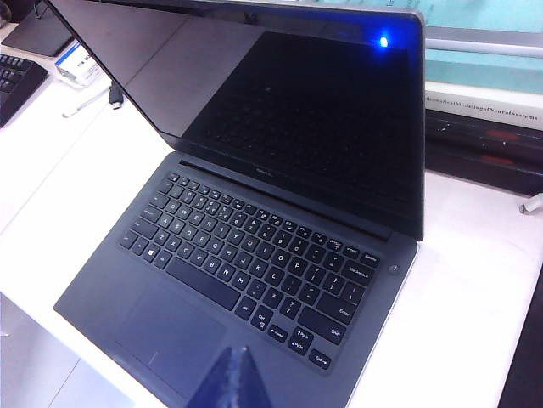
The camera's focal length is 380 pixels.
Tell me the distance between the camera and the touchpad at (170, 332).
37.0 centimetres
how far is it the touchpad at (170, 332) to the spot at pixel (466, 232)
28.7 centimetres
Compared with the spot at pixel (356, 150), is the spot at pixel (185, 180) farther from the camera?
yes
